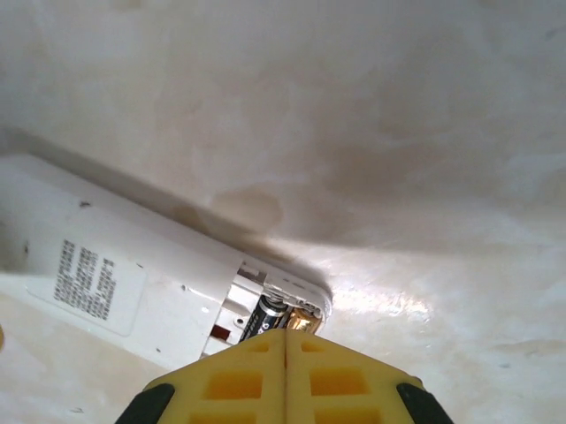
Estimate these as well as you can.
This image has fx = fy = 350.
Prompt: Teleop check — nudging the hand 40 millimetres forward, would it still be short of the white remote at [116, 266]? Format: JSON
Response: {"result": false}

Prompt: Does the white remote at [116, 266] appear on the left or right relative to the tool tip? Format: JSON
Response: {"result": "left"}

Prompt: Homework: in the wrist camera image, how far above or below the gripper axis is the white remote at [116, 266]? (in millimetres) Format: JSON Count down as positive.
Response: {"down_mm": -7}

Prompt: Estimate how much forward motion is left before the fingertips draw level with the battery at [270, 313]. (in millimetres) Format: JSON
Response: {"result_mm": 23}

